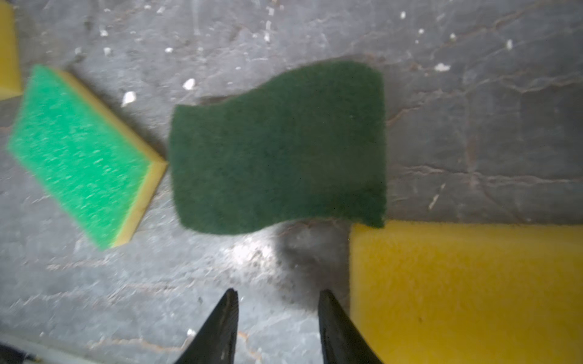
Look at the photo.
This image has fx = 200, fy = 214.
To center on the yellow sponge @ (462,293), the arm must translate right.
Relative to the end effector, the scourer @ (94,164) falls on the left.
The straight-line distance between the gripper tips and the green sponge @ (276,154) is 6.3 centimeters.
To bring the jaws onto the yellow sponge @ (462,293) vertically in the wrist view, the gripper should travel 1.4 centimeters up.
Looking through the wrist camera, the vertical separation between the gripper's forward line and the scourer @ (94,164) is 3.7 centimeters up.
